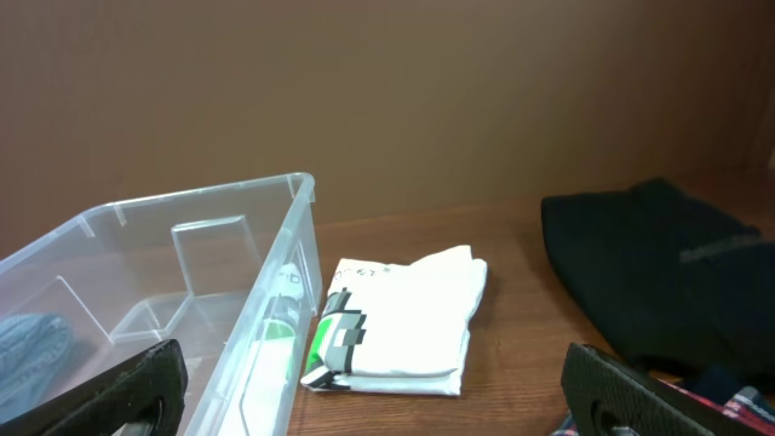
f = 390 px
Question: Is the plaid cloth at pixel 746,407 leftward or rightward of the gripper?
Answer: right

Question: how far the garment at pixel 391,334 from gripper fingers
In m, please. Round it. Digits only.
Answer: 0.25

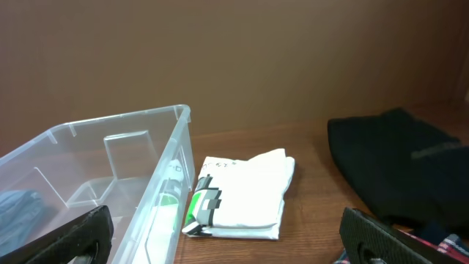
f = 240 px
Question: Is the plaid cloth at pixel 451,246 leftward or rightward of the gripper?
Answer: right

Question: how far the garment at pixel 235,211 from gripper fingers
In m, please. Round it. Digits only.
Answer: 0.23

